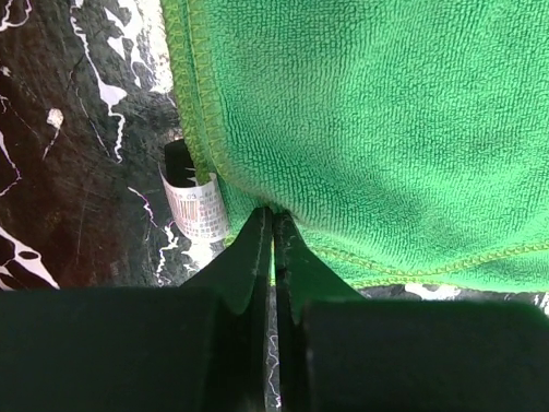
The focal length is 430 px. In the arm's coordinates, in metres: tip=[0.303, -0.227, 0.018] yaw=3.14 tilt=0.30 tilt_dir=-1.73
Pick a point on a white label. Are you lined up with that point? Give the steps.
White label: at (194, 204)
Going straight down, the gripper lands at: (274, 218)
Error right in the picture ≈ -0.026 m
Error up in the picture ≈ 0.009 m
Picture right, in the arm's axes = (cos(yaw), sin(yaw)) = (cos(3.14), sin(3.14)) = (-1.000, 0.002)
Picture up, in the arm's axes = (-sin(yaw), cos(yaw)) = (-0.002, -1.000)
Move = error right × picture right + error up × picture up = -0.026 × (-1.000, 0.002) + 0.009 × (-0.002, -1.000) = (0.026, -0.009) m
Goal = tip + move = (0.303, -0.227) + (0.026, -0.009) = (0.329, -0.236) m
Length of the move = √(0.026² + (-0.009)²) = 0.028 m
Lined up (within 0.02 m)? 0.028 ≥ 0.02, so no
